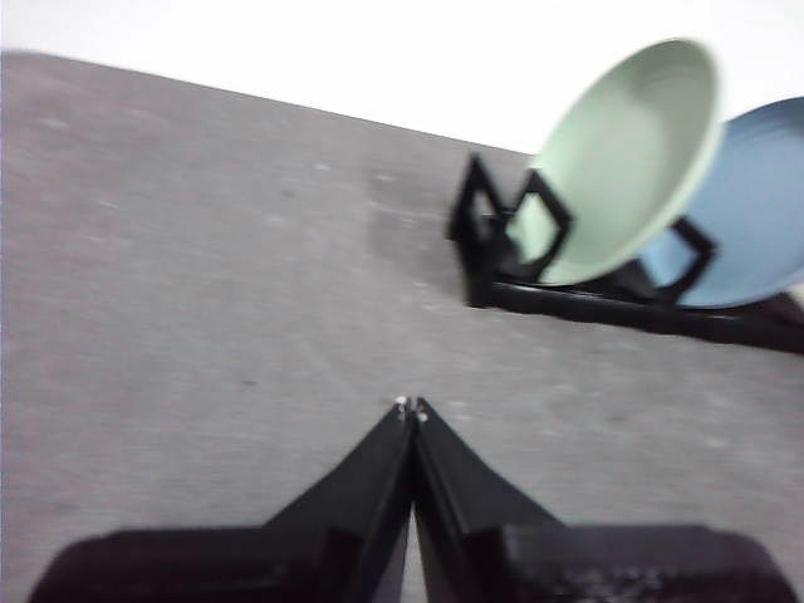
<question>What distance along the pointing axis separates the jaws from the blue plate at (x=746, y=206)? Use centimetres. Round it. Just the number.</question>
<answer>35</answer>
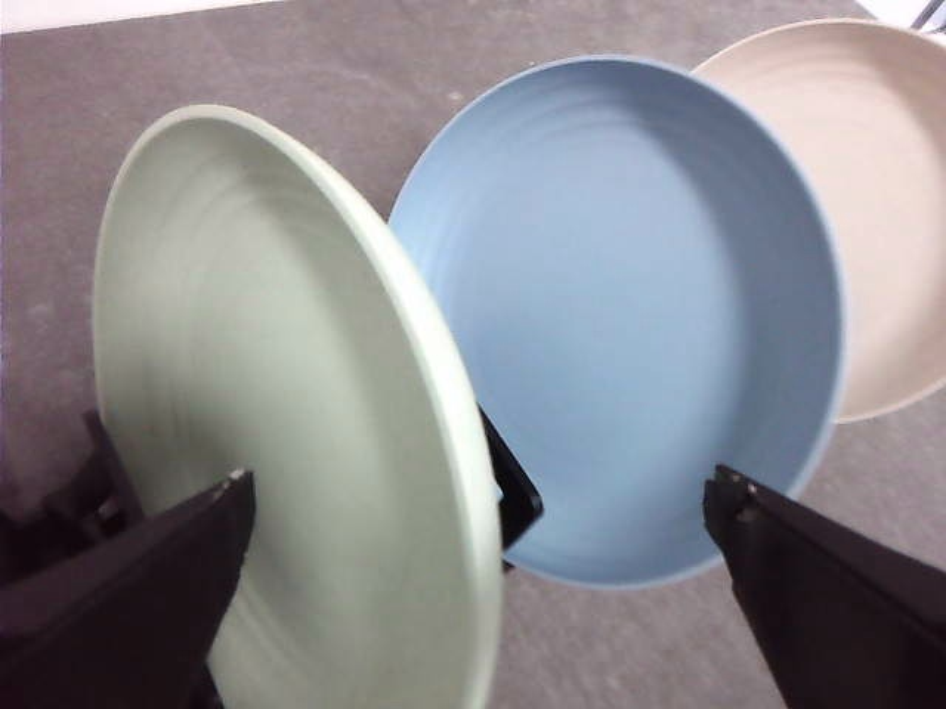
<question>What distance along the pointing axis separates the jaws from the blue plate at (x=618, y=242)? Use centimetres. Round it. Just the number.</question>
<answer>15</answer>
